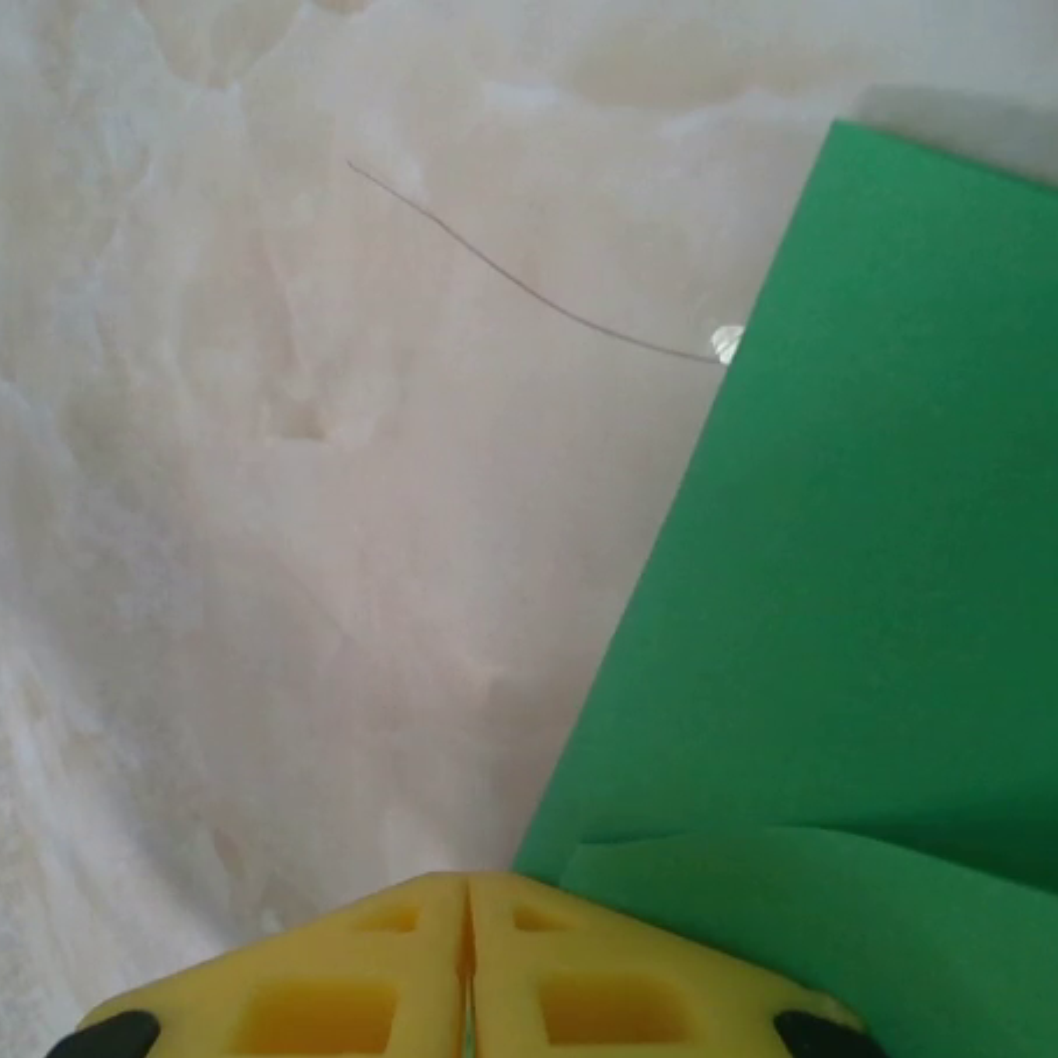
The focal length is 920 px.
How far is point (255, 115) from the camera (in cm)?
10.4
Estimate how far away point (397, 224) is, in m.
0.089
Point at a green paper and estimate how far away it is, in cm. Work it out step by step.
Location: (919, 618)
Opposite edges: (869, 831), (920, 150)
Apparent size = √((920 − 869)² + (831 − 150)²) = 683 px
Real size ≈ 4.3 cm
Depth = focal length × real size / apparent size = 920 × 4.3 / 683 = 5.8 cm
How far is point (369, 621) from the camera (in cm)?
10.5
